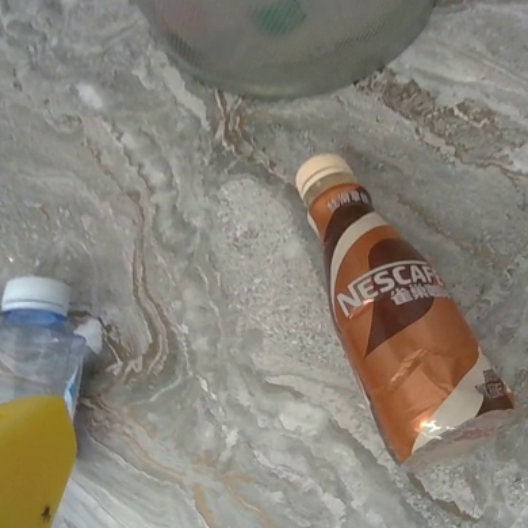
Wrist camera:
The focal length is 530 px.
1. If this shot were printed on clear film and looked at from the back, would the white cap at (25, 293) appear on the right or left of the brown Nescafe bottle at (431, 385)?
right
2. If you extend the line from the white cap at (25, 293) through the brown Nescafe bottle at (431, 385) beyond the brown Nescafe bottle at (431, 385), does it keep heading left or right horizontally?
right
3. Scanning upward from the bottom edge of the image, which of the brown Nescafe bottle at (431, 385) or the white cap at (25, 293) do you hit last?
the white cap
